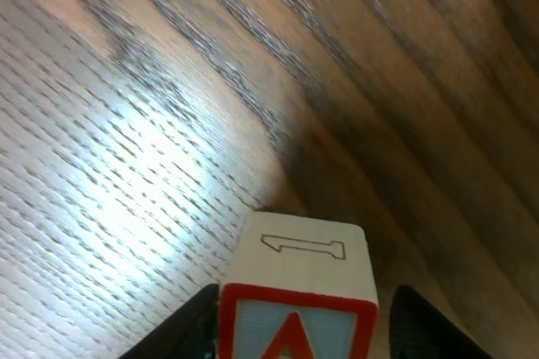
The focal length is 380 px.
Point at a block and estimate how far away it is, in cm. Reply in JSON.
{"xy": [298, 296], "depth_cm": 7.1}
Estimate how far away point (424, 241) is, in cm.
10.0
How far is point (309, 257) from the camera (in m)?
0.08
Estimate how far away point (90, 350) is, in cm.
11.6
